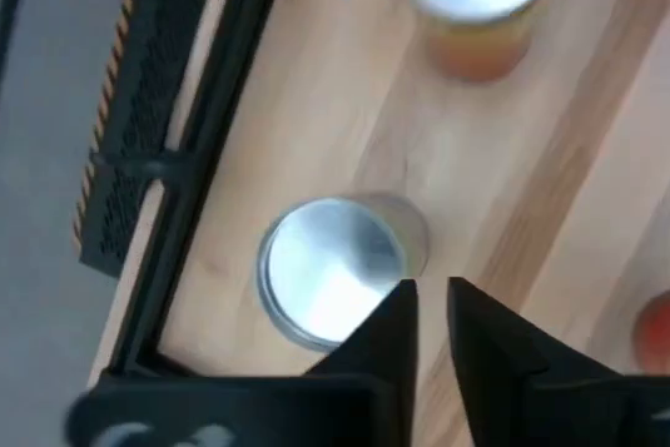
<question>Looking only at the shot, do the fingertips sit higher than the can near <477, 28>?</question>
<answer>no</answer>
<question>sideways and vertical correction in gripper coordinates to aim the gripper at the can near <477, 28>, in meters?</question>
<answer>right 0.022, then up 0.074</answer>
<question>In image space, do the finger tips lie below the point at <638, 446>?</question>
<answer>no</answer>
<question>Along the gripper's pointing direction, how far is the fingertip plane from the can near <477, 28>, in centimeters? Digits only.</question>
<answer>7.7</answer>
